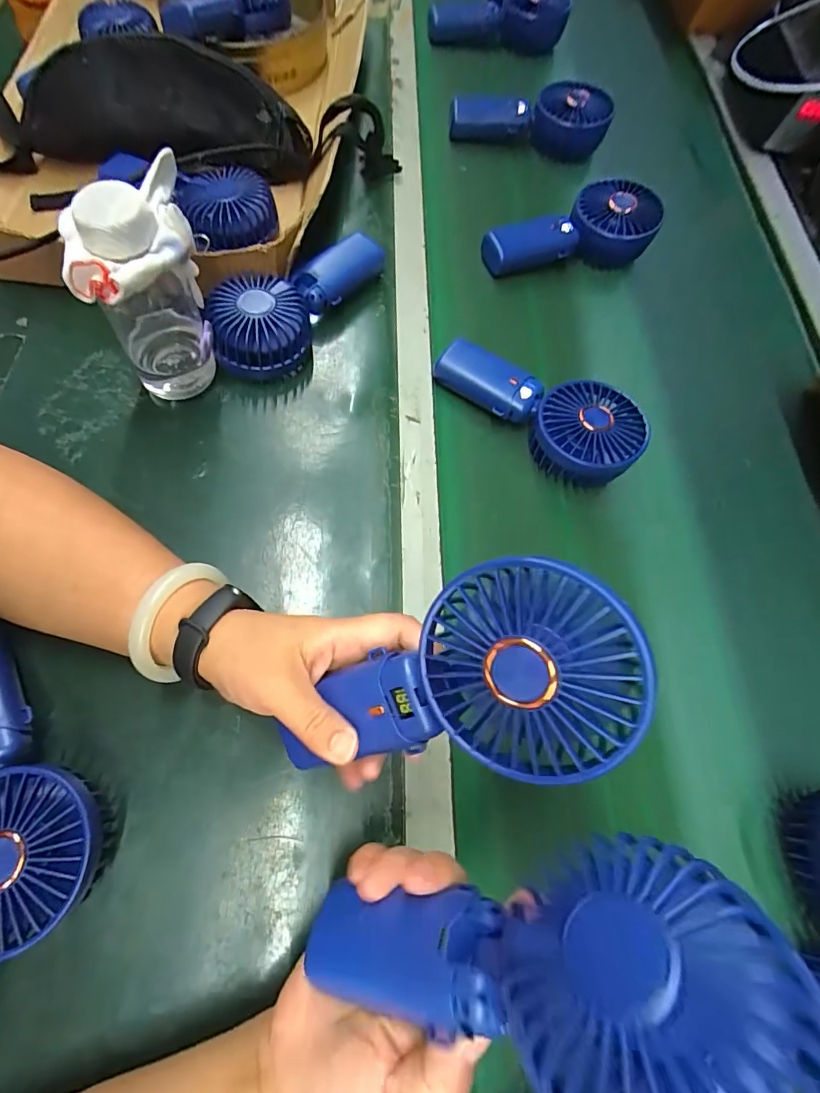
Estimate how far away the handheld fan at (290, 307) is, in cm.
43.1
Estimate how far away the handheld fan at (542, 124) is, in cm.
59.1
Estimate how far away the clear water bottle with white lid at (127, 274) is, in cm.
35.3
